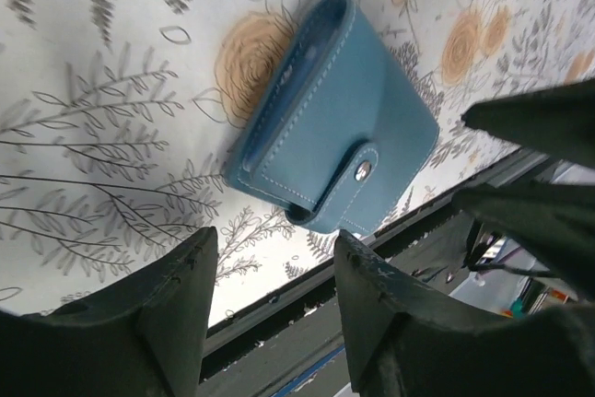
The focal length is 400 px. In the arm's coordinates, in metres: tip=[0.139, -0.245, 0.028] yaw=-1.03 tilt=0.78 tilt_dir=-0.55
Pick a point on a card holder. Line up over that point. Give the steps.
Card holder: pixel (329, 118)
Going straight down, the gripper lands at: (239, 211)
Gap right in the image ≈ 0.026 m
Gap up in the image ≈ 0.040 m
Image right, in the arm's axes = (cos(yaw), sin(yaw)) = (cos(-1.03), sin(-1.03)) = (0.515, -0.857)
Image up, in the arm's axes = (-sin(yaw), cos(yaw)) = (0.857, 0.515)
Move = gap right × image right + gap up × image up = 0.026 × (0.515, -0.857) + 0.040 × (0.857, 0.515) = (0.048, -0.002) m
Goal = tip + move = (0.139, -0.245) + (0.048, -0.002) = (0.187, -0.247) m
Length of the move = √(0.048² + (-0.002)²) = 0.048 m
Lined up before the move (within 0.02 m)? 0.048 ≥ 0.02, so no
